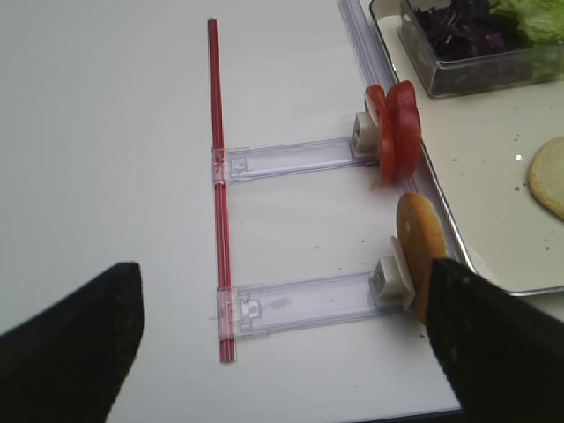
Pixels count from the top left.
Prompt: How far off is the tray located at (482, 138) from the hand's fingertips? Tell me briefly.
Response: About 34.9 cm.

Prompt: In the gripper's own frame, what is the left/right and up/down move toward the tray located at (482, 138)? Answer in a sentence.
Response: It's 18.9 cm right and 3.3 cm down in the gripper's frame.

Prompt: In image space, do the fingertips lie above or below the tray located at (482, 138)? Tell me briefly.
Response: In the image, the fingertips are below the tray located at (482, 138).

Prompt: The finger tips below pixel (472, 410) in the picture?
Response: No.

